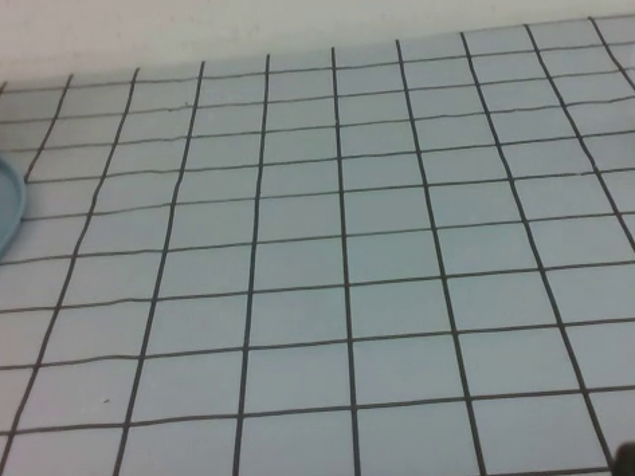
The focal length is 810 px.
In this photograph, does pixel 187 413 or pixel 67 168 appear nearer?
pixel 187 413

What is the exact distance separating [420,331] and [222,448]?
11.1 centimetres

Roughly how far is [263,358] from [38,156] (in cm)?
24.2

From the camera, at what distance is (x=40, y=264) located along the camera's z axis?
447 mm

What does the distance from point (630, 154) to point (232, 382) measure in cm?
28.4

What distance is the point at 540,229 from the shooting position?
0.444 meters

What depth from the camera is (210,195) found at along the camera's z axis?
489 mm

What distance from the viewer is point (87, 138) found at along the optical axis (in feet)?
1.792

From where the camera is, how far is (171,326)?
1.323 ft

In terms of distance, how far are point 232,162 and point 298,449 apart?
0.227 m

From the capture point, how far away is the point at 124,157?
0.526 metres

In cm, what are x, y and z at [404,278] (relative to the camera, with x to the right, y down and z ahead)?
(4.5, 2.1, 42.1)

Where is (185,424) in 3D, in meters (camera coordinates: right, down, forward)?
(-0.058, 0.082, 0.355)

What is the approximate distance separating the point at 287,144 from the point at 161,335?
7.05 inches

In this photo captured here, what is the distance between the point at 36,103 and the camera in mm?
586

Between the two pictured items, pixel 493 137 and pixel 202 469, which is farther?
pixel 493 137

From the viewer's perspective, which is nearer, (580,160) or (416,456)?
(416,456)

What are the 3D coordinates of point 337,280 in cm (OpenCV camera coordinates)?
(1.1, 2.3, 42.3)

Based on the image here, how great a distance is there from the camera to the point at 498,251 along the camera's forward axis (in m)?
0.433

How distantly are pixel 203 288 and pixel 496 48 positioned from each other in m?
0.317

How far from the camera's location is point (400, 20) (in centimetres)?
62.0
